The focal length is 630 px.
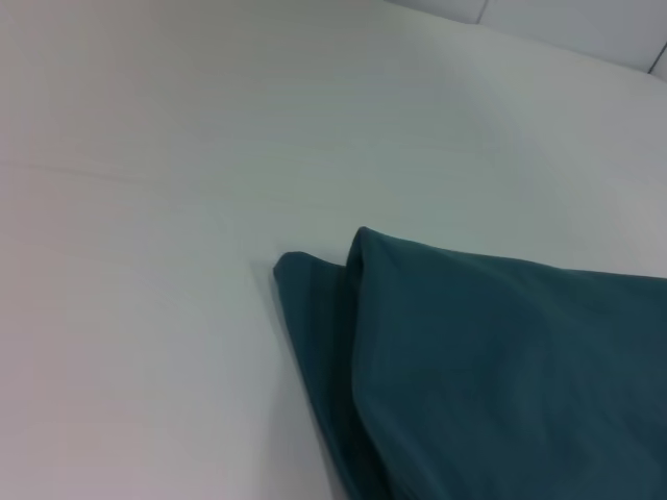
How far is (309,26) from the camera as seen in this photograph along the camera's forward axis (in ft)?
2.33

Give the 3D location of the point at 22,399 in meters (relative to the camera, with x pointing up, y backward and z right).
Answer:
(-0.053, -0.234, -0.111)

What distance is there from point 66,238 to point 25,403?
0.328ft

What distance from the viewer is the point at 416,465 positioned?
26.2cm

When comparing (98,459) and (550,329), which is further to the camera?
(550,329)

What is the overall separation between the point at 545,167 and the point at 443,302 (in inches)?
12.05

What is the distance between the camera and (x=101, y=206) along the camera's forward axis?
13.28 inches

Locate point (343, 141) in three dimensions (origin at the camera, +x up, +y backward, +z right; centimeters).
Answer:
(8.9, -50.0, 1.3)

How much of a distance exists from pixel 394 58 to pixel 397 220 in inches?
13.97

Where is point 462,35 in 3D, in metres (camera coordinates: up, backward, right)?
(0.309, -0.905, 0.191)

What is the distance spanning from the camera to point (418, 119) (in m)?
0.59

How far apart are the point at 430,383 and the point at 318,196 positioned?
0.16 meters

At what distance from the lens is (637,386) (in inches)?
13.65

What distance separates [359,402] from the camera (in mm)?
278

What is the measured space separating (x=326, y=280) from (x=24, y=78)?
9.70 inches

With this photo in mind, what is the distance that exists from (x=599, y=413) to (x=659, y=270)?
0.735 feet

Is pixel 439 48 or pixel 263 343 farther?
pixel 439 48

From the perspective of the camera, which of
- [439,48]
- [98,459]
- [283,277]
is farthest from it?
[439,48]

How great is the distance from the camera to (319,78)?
0.59 m

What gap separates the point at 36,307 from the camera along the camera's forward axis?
0.886 ft

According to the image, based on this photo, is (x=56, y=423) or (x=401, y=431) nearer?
(x=56, y=423)

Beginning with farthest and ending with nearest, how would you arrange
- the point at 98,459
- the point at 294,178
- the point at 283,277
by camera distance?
the point at 294,178, the point at 283,277, the point at 98,459

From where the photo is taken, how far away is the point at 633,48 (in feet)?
3.62
